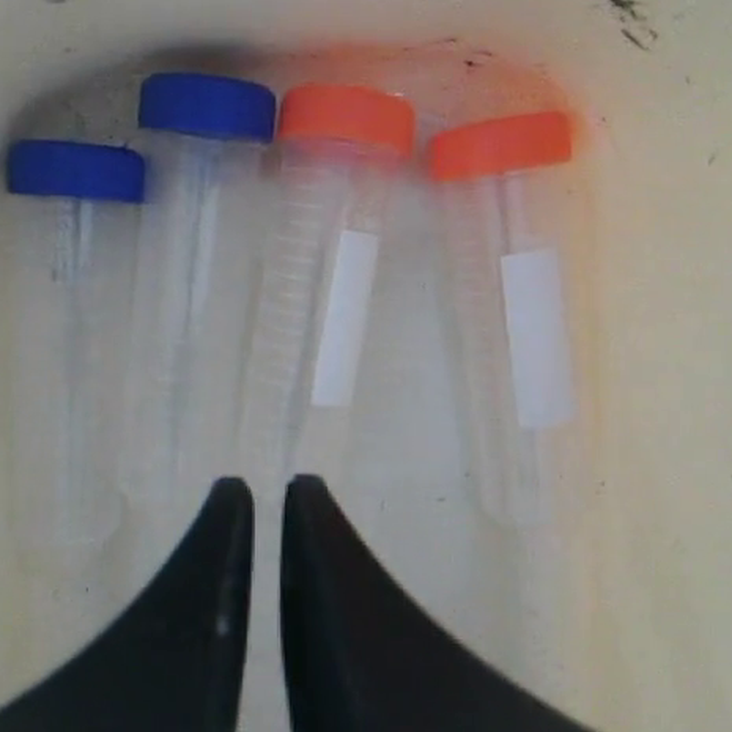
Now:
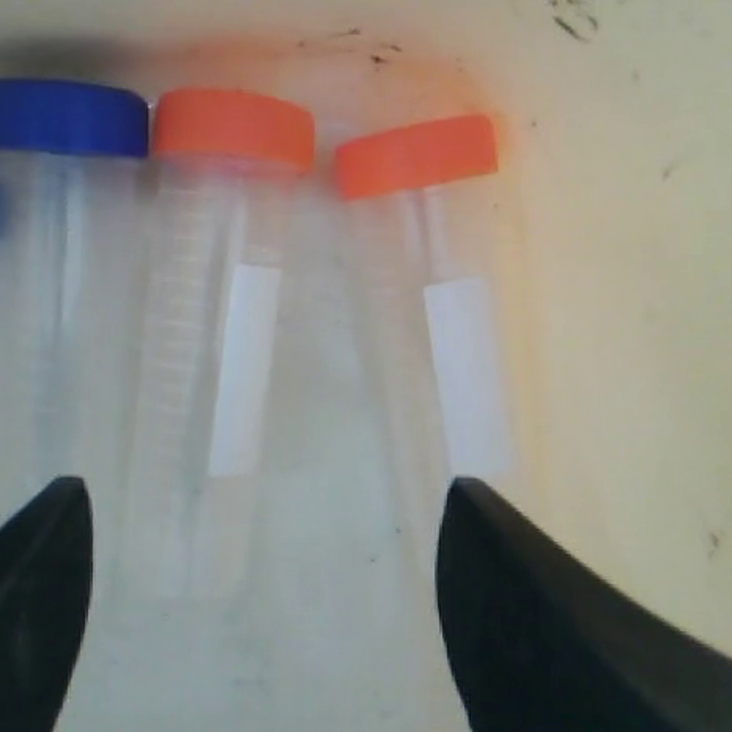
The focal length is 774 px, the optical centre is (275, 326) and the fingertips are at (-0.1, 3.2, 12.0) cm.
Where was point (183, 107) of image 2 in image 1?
[305, 100]
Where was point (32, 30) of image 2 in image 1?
[189, 34]
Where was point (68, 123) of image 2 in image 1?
[212, 111]
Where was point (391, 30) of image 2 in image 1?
[483, 39]
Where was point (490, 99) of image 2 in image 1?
[567, 99]
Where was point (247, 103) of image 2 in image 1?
[359, 97]
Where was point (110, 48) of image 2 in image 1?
[246, 50]
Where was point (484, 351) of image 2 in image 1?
[552, 316]
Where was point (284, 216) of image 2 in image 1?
[384, 192]
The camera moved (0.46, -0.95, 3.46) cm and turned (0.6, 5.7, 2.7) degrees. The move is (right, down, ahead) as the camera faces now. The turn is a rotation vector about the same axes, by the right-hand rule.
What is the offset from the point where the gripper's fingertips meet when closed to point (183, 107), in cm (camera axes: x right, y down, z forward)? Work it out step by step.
Same point in image 1: (305, 100)
Lens distortion: small
With the camera's turn undone = (305, 100) rotated by (-0.6, -5.7, -2.7) degrees = (217, 109)
Parallax in x = 217 - 183 = 34 px
Pixels from centre = 217 - 275 = -58 px
Depth = (focal length * move right - pixels from centre * move ahead) / parallax = (774 * 0.46 - (-58) * 3.46) / 34 = (356.04 - (-200.68)) / 34 = 556.72 / 34 = 16.4 cm
Right of the camera = (x - centre x) * depth / focal length = (183 - 275) * 16.4 / 774 = -1.9 cm
Down from the camera = (y - centre y) * depth / focal length = (107 - 326) * 16.4 / 774 = -4.6 cm
Offset = (right, down, depth) - fingertips = (-1.9, -4.6, 16.4) - (-0.1, 3.2, 12.0) = (-1.8, -7.8, 4.4) cm
Would closing now pinch that exact spot? no
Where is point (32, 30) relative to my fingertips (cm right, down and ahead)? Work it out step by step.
Same point in image 1: (189, 34)
Lens distortion: small
With the camera's turn undone = (189, 34) rotated by (-0.6, -5.7, -2.7) degrees = (97, 45)
Parallax in x = 97 - 32 = 65 px
Pixels from centre = 97 - 275 = -178 px
Depth = (focal length * move right - pixels from centre * move ahead) / parallax = (774 * 0.46 - (-178) * 3.46) / 65 = (356.04 - (-615.88)) / 65 = 971.92 / 65 = 15.0 cm
Right of the camera = (x - centre x) * depth / focal length = (32 - 275) * 15.0 / 774 = -4.7 cm
Down from the camera = (y - centre y) * depth / focal length = (30 - 326) * 15.0 / 774 = -5.7 cm
Offset = (right, down, depth) - fingertips = (-4.7, -5.7, 15.0) - (-0.1, 3.2, 12.0) = (-4.6, -8.9, 3.0) cm
Would closing now pinch that exact spot? no
